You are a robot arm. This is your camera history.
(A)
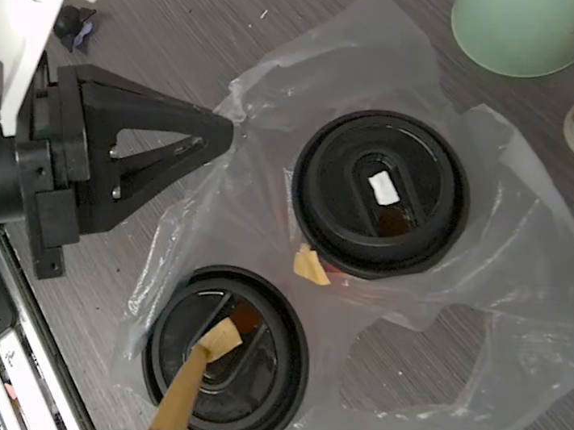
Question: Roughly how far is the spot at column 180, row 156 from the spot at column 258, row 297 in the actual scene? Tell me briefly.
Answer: Best guess: 8.1 cm.

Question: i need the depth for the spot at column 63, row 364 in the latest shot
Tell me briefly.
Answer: Depth: 47.6 cm.

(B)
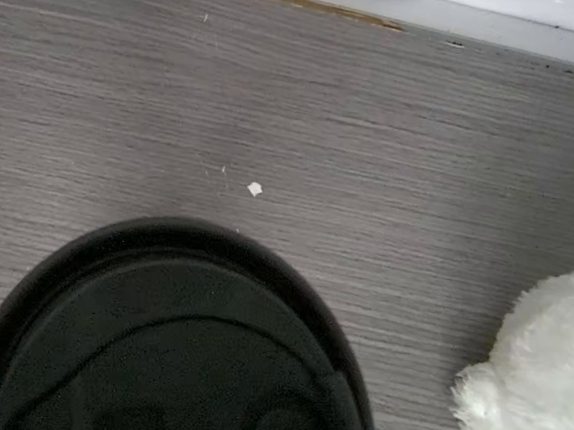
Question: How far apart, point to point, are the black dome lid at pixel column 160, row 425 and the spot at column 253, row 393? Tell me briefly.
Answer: Around 1.7 cm.

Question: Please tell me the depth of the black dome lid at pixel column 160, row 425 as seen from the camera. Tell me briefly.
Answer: Roughly 9.7 cm.

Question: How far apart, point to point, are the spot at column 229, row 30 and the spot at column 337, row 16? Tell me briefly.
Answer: roughly 6.7 cm

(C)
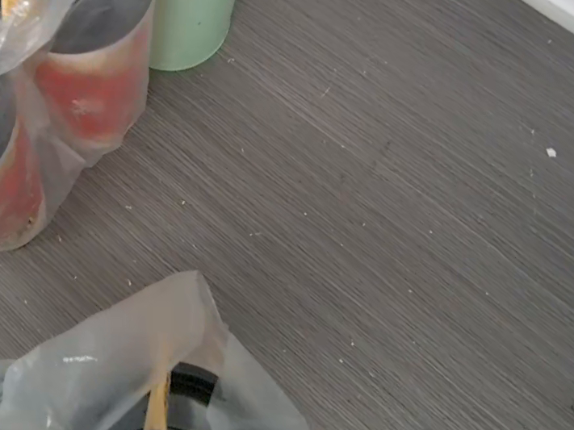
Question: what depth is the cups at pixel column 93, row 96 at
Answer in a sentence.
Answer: That's 30.2 cm.

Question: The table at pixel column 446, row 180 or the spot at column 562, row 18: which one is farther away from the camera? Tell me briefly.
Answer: Looks like the spot at column 562, row 18.

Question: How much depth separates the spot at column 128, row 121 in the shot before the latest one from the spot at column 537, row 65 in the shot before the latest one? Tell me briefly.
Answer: About 8.4 cm.

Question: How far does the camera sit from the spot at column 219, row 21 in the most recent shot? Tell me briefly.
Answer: Looks like 40.4 cm.

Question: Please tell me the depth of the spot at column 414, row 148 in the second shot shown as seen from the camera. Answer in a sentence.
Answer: The depth is 34.2 cm.

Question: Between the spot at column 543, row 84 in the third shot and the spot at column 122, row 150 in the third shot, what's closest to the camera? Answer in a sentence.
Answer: That's the spot at column 122, row 150 in the third shot.

